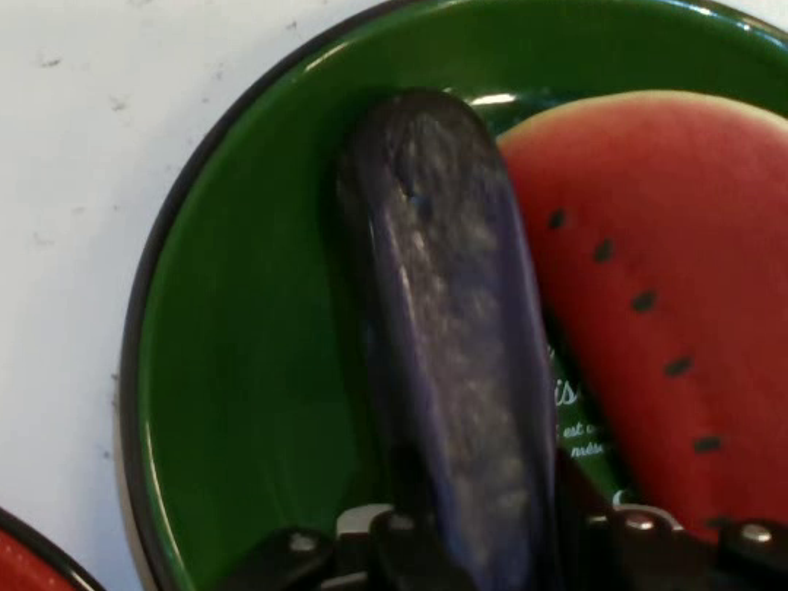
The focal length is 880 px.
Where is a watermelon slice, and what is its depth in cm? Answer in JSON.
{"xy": [671, 299], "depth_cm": 21.4}
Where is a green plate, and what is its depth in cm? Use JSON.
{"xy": [241, 388], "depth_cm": 23.2}
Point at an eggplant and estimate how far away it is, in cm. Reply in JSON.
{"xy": [453, 359], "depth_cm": 18.0}
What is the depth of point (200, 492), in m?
0.211
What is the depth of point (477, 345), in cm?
18.1
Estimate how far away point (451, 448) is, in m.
0.175
